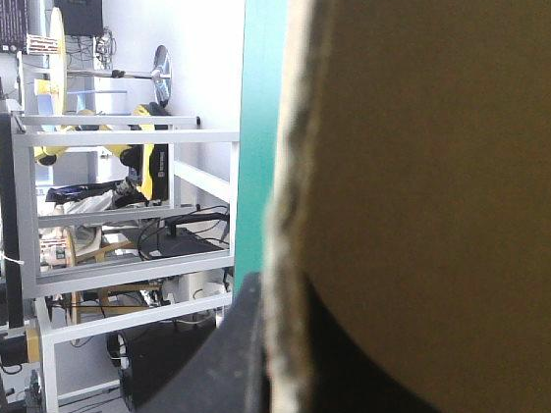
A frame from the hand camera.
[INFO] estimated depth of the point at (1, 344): 1.93 m.
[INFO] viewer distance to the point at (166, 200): 3.27 m.
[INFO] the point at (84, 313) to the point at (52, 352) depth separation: 0.85 m.
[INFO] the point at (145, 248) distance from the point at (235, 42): 1.10 m.
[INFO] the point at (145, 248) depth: 2.31 m.
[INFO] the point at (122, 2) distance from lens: 4.16 m.
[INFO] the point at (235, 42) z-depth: 2.38 m.
